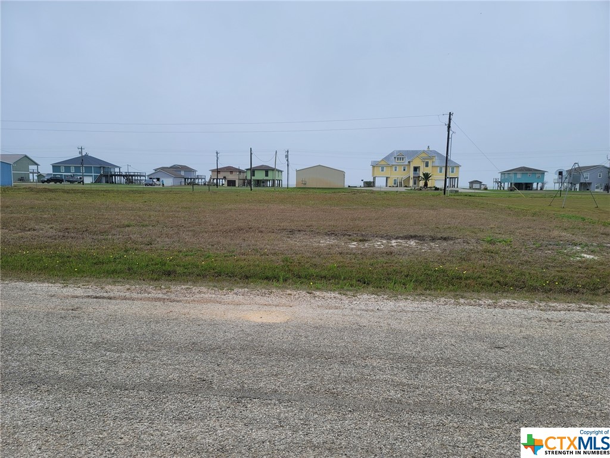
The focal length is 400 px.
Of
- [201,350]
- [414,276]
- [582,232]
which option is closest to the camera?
[201,350]

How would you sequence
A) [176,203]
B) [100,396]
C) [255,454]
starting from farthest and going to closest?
[176,203] → [100,396] → [255,454]

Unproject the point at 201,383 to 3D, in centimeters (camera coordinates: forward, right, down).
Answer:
(412, -108, 160)

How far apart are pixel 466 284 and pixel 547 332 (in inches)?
135

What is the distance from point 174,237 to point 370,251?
732 centimetres

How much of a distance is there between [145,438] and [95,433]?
0.45 meters

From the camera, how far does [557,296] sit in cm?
833

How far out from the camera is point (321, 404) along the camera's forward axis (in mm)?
3797

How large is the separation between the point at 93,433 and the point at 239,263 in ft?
24.3

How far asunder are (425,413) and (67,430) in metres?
3.15

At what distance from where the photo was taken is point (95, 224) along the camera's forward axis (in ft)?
57.3

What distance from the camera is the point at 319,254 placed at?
475 inches

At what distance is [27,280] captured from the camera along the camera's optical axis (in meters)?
8.62

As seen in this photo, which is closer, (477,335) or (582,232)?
(477,335)

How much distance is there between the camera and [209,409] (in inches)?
145

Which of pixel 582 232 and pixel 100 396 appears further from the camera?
pixel 582 232

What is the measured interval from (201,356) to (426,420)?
2605mm

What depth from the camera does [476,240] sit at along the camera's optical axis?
48.3 feet

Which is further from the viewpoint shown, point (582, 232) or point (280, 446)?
point (582, 232)

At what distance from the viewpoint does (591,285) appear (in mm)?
9125

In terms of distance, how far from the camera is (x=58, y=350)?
15.9 ft

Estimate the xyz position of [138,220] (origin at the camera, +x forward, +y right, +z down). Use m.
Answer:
(19.17, -8.03, -0.39)

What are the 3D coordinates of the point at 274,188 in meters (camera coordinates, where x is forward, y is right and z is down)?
(74.62, -5.65, -7.55)
